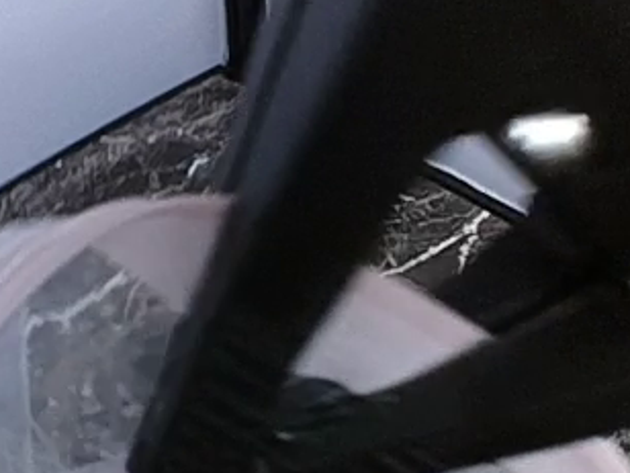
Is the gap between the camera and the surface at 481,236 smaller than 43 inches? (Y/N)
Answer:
Y
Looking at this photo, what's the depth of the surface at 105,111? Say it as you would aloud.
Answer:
Twenty-four inches
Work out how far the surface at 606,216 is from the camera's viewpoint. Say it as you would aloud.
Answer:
Two inches
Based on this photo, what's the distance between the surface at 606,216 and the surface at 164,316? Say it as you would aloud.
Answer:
Two inches
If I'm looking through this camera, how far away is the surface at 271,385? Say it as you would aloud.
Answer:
Three inches
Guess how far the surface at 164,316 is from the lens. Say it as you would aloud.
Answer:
Three inches
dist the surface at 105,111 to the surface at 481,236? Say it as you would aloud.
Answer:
Fourteen inches
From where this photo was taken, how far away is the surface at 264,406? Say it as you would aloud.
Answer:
Three inches
